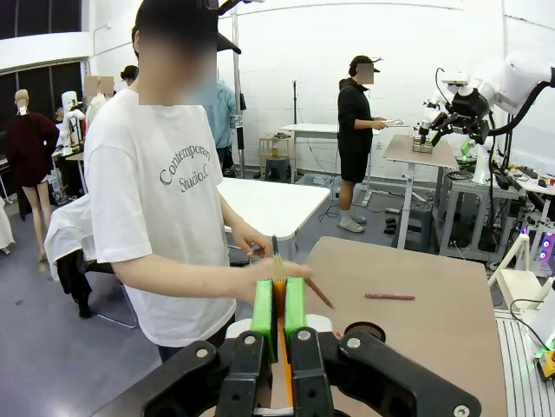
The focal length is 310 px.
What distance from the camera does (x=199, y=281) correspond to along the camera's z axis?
507 mm

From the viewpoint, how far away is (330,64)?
391.7 centimetres

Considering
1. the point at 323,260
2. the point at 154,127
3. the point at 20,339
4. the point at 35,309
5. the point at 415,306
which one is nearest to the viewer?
the point at 154,127

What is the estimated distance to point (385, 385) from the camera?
0.09 metres

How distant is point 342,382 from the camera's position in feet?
0.33

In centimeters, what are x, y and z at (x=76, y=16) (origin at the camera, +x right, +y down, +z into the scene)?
(-419.1, -414.3, 461.8)

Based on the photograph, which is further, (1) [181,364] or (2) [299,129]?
(2) [299,129]

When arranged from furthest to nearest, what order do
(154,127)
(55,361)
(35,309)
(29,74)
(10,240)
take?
(29,74) > (10,240) > (35,309) > (55,361) > (154,127)

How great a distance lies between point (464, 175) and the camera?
89.92 inches

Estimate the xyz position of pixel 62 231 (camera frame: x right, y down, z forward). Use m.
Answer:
(-1.419, 0.105, 1.736)

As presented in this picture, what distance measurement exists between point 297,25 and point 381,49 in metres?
1.24

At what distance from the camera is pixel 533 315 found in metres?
0.80

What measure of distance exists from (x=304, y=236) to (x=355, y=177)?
2.501 ft

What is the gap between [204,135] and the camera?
27.65 inches

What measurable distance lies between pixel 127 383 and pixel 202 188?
1.50 meters

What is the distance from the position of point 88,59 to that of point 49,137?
4.36 metres

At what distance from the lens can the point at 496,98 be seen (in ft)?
2.03

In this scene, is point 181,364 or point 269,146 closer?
point 181,364

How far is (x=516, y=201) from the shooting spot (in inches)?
79.22

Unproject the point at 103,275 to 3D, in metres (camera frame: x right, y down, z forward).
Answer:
(-1.551, 0.535, 2.469)

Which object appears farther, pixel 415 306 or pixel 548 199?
pixel 548 199

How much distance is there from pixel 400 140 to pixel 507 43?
7.280ft

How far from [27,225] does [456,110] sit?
193.39 inches
